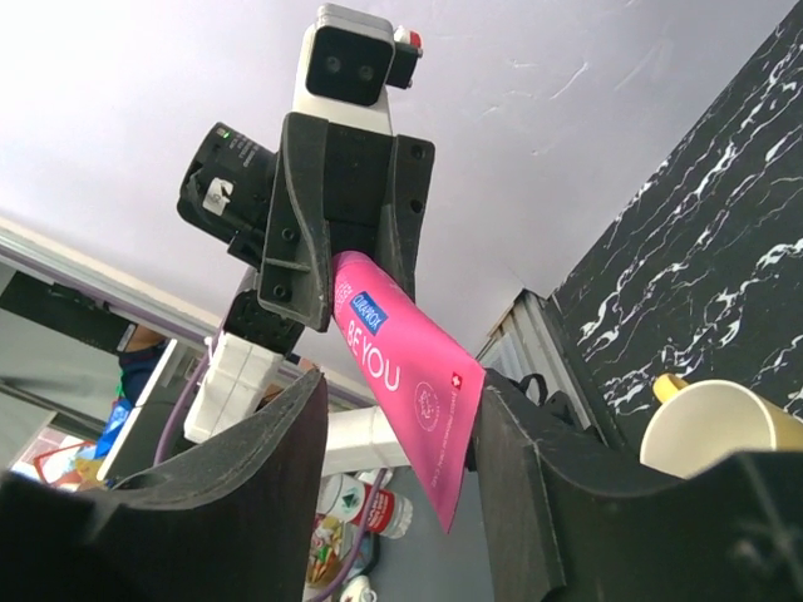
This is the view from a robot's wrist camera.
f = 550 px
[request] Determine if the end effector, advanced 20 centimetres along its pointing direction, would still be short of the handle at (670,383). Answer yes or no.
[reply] No
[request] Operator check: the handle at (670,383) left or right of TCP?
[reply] right
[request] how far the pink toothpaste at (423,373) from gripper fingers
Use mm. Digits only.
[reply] 6
